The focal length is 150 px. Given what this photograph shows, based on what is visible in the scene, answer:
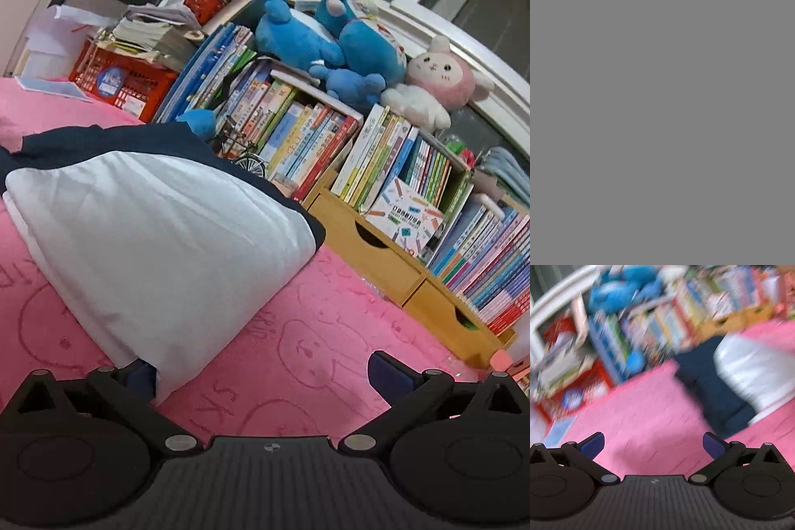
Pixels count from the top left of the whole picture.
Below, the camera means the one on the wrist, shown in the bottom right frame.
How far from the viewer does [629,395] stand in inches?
17.00

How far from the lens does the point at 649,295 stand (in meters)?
0.490

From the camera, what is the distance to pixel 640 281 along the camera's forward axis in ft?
1.524

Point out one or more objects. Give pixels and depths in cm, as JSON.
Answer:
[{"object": "folded garment", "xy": [757, 371], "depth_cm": 19.8}, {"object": "pink blanket", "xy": [639, 412], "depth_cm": 32.8}]

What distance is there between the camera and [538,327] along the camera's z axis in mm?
557

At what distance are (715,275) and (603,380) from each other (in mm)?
667

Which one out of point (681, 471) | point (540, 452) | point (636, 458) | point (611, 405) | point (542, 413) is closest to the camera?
point (540, 452)

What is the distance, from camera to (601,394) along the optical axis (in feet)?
1.760

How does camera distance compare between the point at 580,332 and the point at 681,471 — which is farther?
the point at 580,332

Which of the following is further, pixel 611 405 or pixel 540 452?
pixel 611 405

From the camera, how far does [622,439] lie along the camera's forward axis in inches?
10.56

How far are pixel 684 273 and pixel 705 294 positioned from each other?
13.5 centimetres

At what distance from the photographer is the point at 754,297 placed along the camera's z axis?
533 mm

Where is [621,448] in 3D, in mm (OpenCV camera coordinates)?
(-71, 88, 247)

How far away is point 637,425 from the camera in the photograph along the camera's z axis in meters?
0.287

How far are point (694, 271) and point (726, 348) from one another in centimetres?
52.9

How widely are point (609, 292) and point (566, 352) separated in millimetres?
262

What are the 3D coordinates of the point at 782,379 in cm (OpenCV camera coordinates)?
(17.2, -2.6, 16.7)
